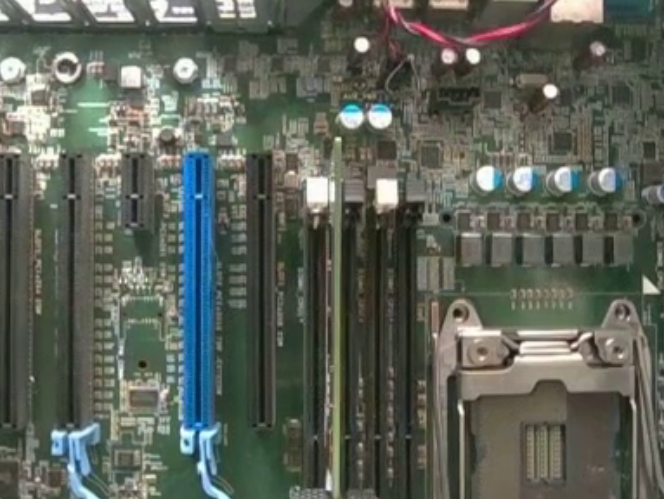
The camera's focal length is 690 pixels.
The distance from the camera to the open CPU socket at x=538, y=437 is 23.1 cm.
The range from the camera to the spot at x=484, y=110 is 23.7 cm.
The depth of the spot at x=385, y=378 is 22.8 cm.
